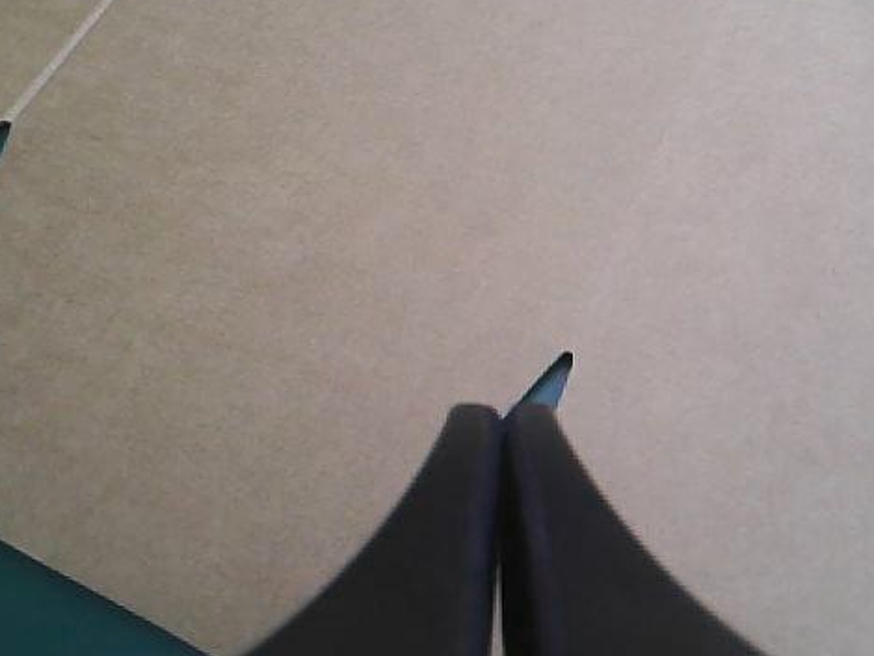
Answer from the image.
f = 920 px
Prompt: Assuming the fingertips can cover 30 centimeters in a straight line, is the small slit close enough for them to reach? Answer in JSON.
Response: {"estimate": true}

Prompt: With the lid held still, would the gripper need to move right to line up with it? Answer in JSON.
Response: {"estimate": true}

Prompt: Toward the lid, does the small slit need to move up or down in the image? Answer in JSON.
Response: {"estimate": "up"}

